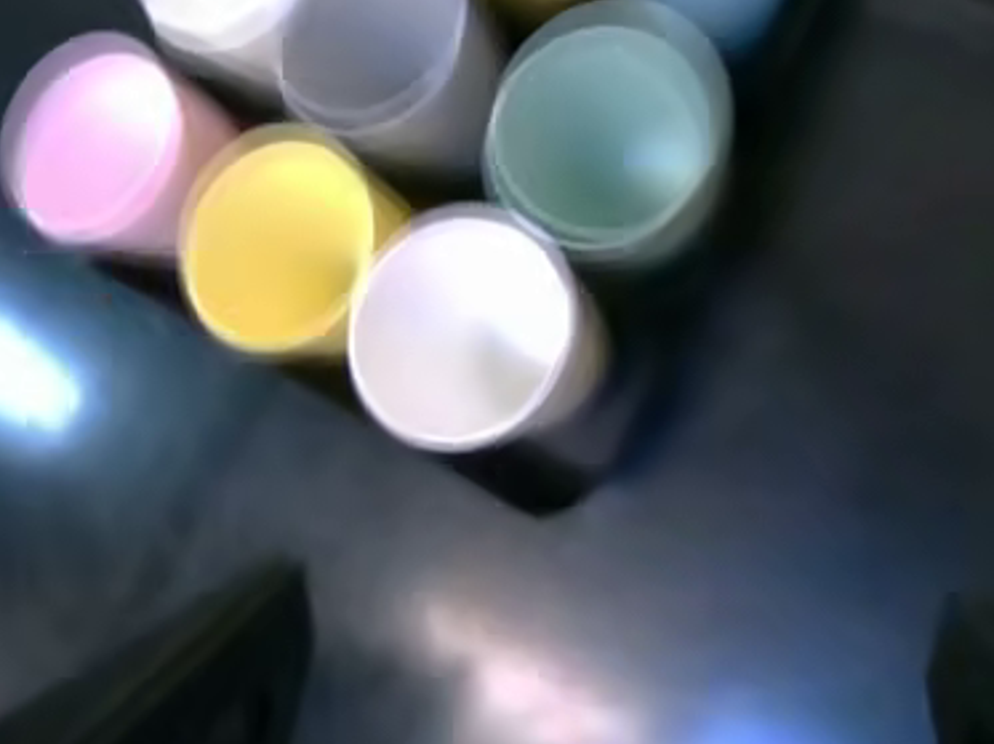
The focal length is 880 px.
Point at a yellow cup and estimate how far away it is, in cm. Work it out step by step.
Pixel: (294, 220)
Opposite edges: (235, 344), (331, 139)
Apparent span = √((331 - 235)² + (344 - 139)²) = 226 px
True span ≈ 7.6 cm
Depth = focal length × true span / apparent span = 880 × 7.6 / 226 = 29.6 cm
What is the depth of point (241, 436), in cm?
38.6
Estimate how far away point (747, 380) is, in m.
0.336
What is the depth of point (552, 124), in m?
0.288
